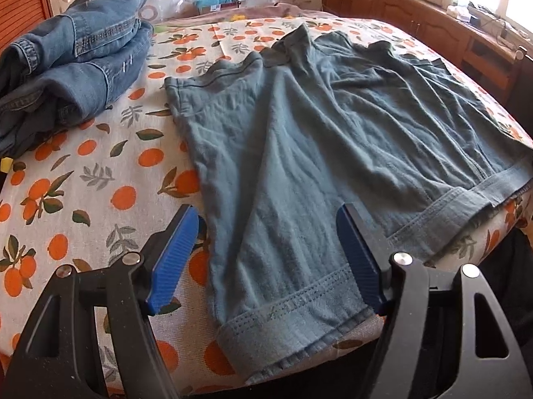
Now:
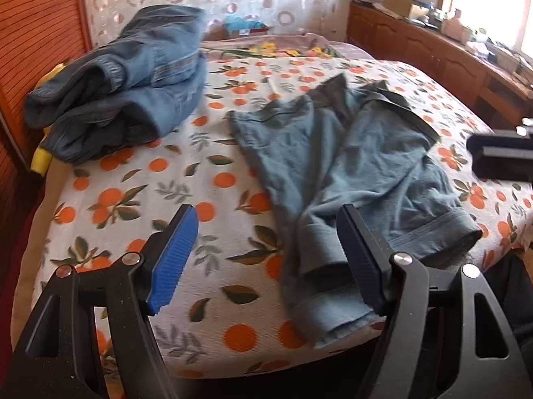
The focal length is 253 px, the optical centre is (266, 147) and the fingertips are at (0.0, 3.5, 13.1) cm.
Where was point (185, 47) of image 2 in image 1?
[114, 15]
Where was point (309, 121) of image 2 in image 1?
[257, 80]
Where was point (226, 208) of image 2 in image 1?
[148, 191]
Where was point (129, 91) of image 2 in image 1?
[51, 69]
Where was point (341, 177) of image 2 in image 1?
[293, 145]
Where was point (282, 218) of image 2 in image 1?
[211, 201]
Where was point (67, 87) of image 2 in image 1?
out of view
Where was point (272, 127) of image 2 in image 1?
[212, 90]
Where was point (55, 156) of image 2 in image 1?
out of view
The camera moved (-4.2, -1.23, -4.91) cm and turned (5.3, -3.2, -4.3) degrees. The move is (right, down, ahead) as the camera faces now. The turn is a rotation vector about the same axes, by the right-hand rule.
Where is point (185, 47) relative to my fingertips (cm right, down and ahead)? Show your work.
Same point in image 1: (114, 15)
Lens distortion: too large to triangulate
Depth by eye ≈ 27.7 cm
Right of the camera ≈ -9.9 cm
Down from the camera ≈ -12.2 cm
Offset = (right, down, depth) - fingertips = (-9.9, -12.2, 27.7) - (0.0, 3.5, 13.1) = (-9.9, -15.7, 14.6) cm
Between the fingers? no
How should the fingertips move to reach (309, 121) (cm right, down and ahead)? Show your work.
Same point in image 1: (257, 80)
Lens distortion: small
Corrected for the turn = (257, 80) rotated by (-5.3, 3.2, 4.3) degrees = (275, 105)
Disparity in x = 275 - 309 = -34 px
Pixels from centre = 275 - 266 = 9 px
Depth = (focal length * move right - pixels from centre * move ahead) / disparity = (253 * (-4.2) - 9 * (-4.91)) / (-34) = (-1062.6 - (-44.19)) / (-34) = -1018.41 / (-34) = 30.0 cm
Right of the camera = (x - centre x) * depth / focal length = (309 - 266) * 30.0 / 253 = 5.1 cm
Down from the camera = (y - centre y) * depth / focal length = (121 - 147) * 30.0 / 253 = -3.1 cm
Offset = (right, down, depth) - fingertips = (5.1, -3.1, 30.0) - (0.0, 3.5, 13.1) = (5.1, -6.6, 16.9) cm
Between the fingers? no
